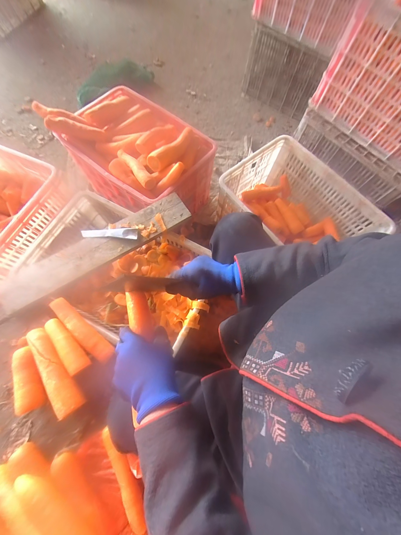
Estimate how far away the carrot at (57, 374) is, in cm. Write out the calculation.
Opposite edges: (32, 330), (72, 412)
Actual span ≈ 21.4 cm
Span in the image = √((72 - 32)² + (412 - 330)²) = 91 px
Focal length ≈ 200 px
Distance = focal length × actual span / span in the image = 200 × 21.4 / 91 = 47.0 cm
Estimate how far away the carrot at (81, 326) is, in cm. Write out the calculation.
Opposite edges: (51, 301), (110, 359)
Actual span ≈ 20.7 cm
Span in the image = √((110 - 51)² + (359 - 301)²) = 83 px
Distance = focal length × actual span / span in the image = 200 × 20.7 / 83 = 49.9 cm
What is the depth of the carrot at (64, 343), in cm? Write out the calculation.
Opposite edges: (50, 319), (81, 370)
Actual span ≈ 14.7 cm
Span in the image = √((81 - 50)² + (370 - 319)²) = 60 px
Distance = focal length × actual span / span in the image = 200 × 14.7 / 60 = 49.0 cm
